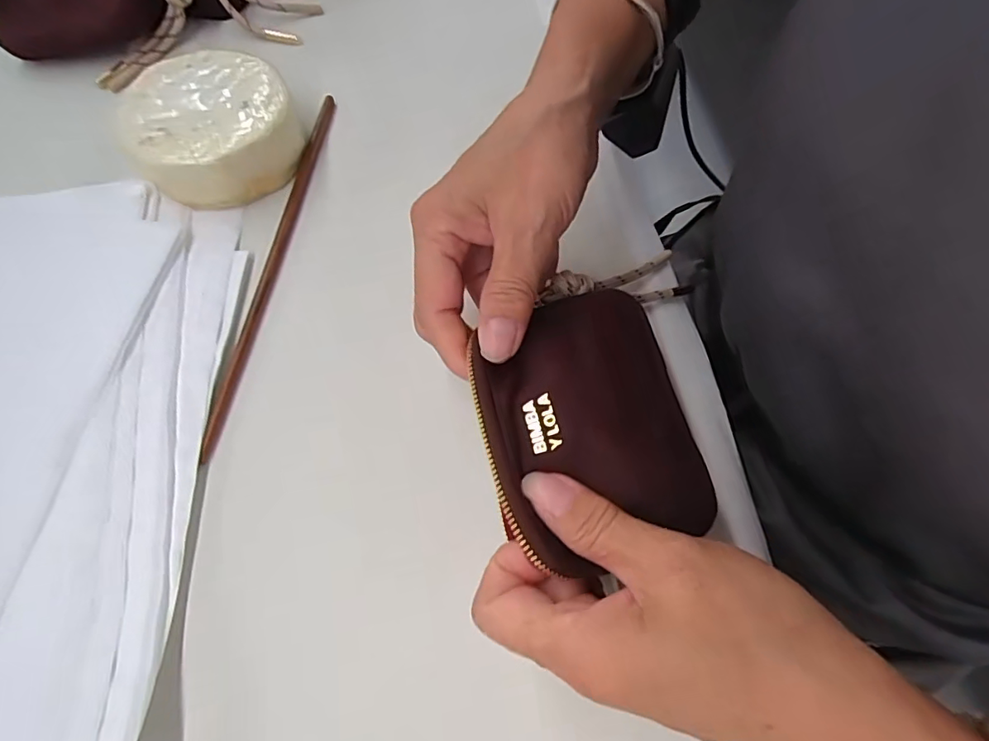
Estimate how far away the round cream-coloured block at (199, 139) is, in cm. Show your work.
Opposite edges: (115, 128), (301, 128)
Physical size ≈ 11.1 cm
Size in the image = 301 - 115 = 186 px
Focal length ≈ 520 px
Depth = focal length · physical size / size in the image = 520 · 11.1 / 186 = 31.0 cm
